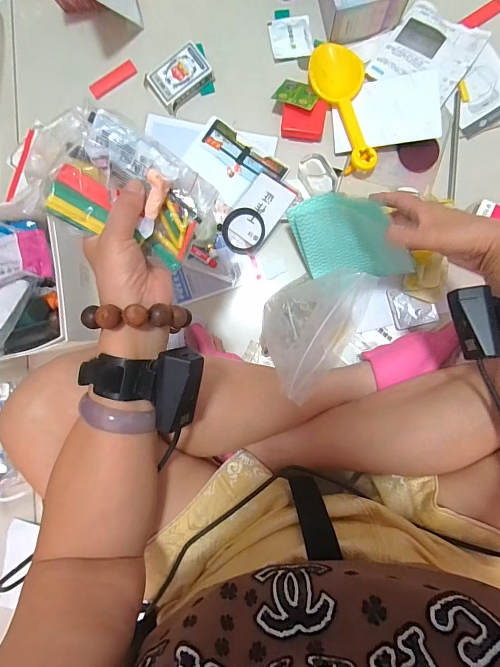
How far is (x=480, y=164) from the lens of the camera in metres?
0.508

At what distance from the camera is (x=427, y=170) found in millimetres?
508

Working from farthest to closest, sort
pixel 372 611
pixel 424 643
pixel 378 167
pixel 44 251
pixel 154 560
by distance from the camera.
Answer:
pixel 378 167 > pixel 44 251 > pixel 154 560 > pixel 372 611 > pixel 424 643

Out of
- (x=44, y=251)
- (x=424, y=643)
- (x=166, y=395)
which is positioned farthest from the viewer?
(x=44, y=251)

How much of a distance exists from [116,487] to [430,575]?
0.764ft

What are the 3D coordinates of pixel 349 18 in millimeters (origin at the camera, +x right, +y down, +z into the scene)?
(140, -444, 477)

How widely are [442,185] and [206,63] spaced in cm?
40.0

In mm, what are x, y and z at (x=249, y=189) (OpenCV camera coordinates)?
(0, -222, 522)

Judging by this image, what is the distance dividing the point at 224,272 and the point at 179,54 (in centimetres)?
33.4

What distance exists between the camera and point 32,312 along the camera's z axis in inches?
18.57

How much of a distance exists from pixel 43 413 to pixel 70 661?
175 mm

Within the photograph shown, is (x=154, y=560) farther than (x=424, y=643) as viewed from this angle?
Yes

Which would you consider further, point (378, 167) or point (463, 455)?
point (378, 167)

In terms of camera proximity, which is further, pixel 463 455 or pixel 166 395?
pixel 463 455

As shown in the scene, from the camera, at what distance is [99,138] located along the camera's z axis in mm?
277

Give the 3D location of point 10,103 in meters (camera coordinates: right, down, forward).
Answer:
(-0.385, -0.370, 0.544)

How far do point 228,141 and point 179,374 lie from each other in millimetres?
419

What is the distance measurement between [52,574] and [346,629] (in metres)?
0.215

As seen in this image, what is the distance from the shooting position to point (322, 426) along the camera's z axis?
43.6 centimetres

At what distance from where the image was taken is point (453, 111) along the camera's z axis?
504 millimetres

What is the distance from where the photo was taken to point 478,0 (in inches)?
19.90

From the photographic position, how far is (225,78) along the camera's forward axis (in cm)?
53.1

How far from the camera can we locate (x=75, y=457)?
0.279m
